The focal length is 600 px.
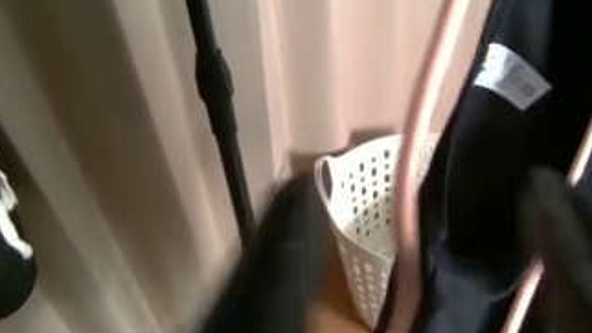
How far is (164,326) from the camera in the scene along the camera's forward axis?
4.024ft

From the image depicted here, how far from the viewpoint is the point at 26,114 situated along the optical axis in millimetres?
793

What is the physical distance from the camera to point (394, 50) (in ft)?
4.187

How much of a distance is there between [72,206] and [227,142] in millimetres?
365

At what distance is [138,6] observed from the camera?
0.846 m

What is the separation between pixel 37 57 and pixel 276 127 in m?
0.428

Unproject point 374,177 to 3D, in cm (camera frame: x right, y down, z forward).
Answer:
(17.6, 2.5, 131.5)

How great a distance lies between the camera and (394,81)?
1.338m

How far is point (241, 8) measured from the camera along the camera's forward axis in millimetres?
920

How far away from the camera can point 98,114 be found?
867 mm

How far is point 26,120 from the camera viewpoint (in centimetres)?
79.3

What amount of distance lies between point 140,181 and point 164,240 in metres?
0.142

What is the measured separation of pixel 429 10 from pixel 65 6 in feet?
2.557

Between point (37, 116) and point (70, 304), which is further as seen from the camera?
point (70, 304)

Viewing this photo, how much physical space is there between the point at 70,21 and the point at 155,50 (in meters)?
0.156

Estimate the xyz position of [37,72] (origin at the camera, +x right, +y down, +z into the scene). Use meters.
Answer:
(-0.313, -0.113, 0.793)

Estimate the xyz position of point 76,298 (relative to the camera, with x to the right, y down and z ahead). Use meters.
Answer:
(-0.344, 0.212, 0.985)

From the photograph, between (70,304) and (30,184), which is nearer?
(30,184)

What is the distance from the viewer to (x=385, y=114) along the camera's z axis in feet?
4.528

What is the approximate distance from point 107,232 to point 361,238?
58.7 cm

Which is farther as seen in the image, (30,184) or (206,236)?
(206,236)
